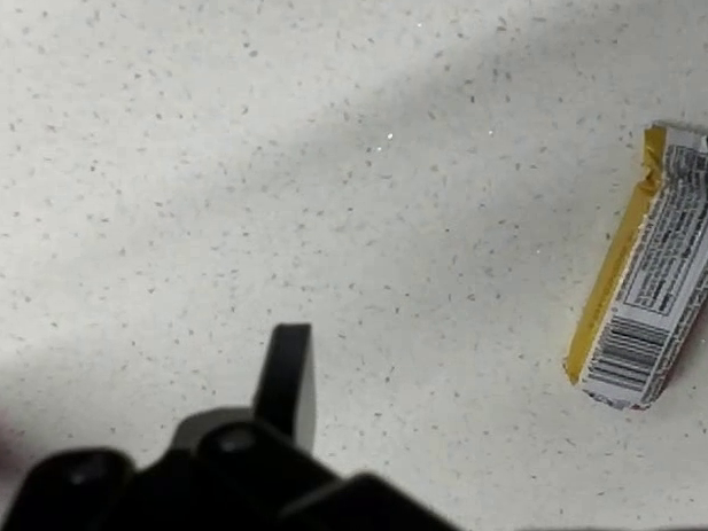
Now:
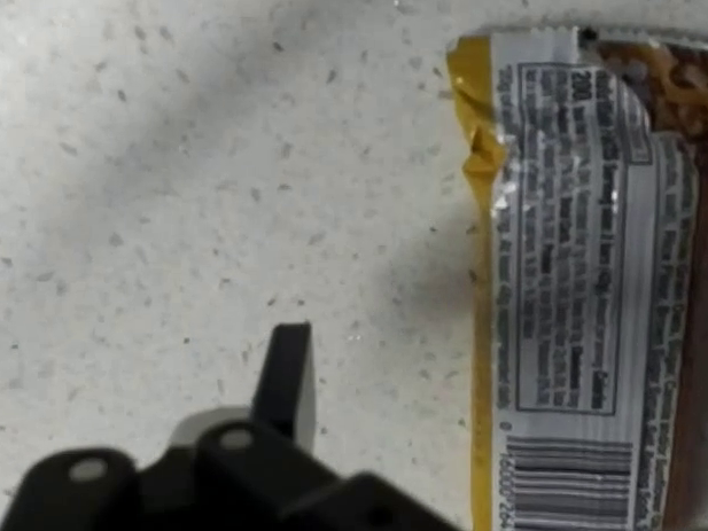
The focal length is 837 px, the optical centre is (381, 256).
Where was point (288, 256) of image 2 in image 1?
[520, 201]
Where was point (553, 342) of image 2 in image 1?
[653, 275]
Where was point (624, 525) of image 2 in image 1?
[651, 371]
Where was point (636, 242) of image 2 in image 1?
[707, 239]
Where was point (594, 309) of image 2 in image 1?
[678, 264]
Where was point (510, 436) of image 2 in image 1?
[614, 315]
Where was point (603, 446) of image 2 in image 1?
[656, 329]
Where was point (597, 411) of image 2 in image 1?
[660, 312]
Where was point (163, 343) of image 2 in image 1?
[434, 228]
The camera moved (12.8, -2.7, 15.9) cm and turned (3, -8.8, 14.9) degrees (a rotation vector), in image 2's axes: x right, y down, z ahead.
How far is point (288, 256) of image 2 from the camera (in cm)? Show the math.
Match in image 1: (520, 201)
Lens distortion: small
Without the rotation = (520, 201) rotated by (-3, 8.8, -14.9) degrees = (640, 191)
Shift in x = 640 - 288 = 352 px
Pixels from centre = 640 - 381 = 259 px
Depth = (focal length * move right - pixels from centre * move ahead) / shift = (837 * 12.8 - 259 * 15.9) / 352 = (10713.6 - 4118.1) / 352 = 6595.5 / 352 = 18.7 cm
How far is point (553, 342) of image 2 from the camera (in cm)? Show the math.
Match in image 1: (653, 275)
Lens distortion: small
Without the rotation = (653, 275) rotated by (-3, 8.8, -14.9) degrees = (804, 228)
Shift in x = 804 - 553 = 251 px
Pixels from centre = 804 - 381 = 423 px
Depth = (focal length * move right - pixels from centre * move ahead) / shift = (837 * 12.8 - 423 * 15.9) / 251 = (10713.6 - 6725.7) / 251 = 3987.9 / 251 = 15.9 cm
